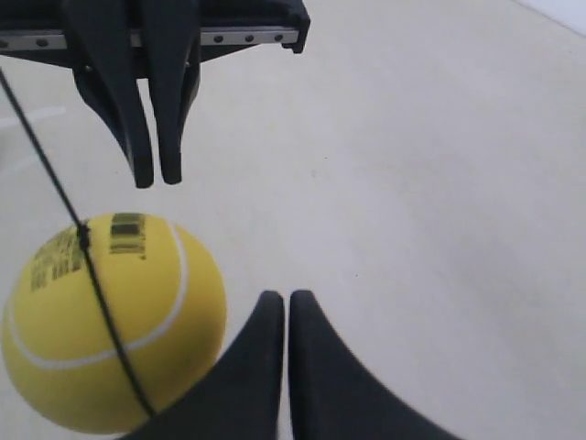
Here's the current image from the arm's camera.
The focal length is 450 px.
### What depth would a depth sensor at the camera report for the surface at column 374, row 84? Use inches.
19.9

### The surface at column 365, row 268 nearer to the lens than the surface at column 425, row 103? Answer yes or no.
yes

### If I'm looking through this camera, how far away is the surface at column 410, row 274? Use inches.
12.2

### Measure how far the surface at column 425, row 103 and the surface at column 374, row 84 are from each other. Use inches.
2.5

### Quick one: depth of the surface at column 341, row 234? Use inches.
13.4

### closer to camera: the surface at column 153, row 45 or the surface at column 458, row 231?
surface at column 153, row 45

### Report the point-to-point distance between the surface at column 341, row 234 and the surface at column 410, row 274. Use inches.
2.3

